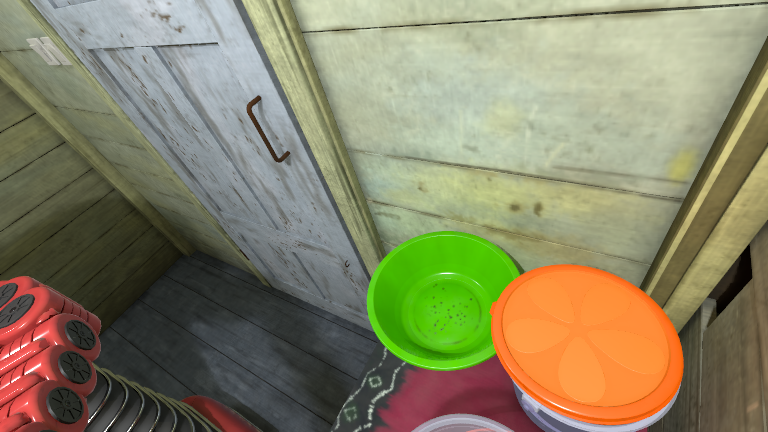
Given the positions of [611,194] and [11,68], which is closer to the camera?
[611,194]

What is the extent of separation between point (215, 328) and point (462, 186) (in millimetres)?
1620

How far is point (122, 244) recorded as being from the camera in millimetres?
1911

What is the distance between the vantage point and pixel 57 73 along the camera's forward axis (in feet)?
4.025

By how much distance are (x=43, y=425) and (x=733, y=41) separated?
0.778 meters

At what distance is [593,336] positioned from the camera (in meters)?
0.438

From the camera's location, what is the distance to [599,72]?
15.89 inches

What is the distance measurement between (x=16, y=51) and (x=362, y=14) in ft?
5.065

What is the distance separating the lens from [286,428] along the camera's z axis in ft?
4.450

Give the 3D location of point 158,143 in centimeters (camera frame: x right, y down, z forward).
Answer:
(-75.5, -24.3, 117.3)

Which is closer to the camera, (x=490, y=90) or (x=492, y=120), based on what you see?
(x=490, y=90)

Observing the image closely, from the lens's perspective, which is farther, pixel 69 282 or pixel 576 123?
pixel 69 282

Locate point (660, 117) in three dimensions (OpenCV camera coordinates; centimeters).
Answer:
(32.1, -11.4, 40.6)

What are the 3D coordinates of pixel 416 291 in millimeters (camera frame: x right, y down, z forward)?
(70, 162, 753)

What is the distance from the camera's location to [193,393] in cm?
155.0

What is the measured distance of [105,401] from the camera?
87.7 centimetres

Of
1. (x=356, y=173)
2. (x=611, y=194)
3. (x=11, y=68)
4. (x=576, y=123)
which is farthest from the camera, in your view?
(x=11, y=68)

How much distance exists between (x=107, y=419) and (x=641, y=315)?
1190 mm

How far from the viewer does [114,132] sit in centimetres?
137.9

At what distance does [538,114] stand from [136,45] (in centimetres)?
88.2

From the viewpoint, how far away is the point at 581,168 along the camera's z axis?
50.2 cm

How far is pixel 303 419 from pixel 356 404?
0.906 meters

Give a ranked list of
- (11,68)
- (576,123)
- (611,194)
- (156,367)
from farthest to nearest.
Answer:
(156,367) → (11,68) → (611,194) → (576,123)
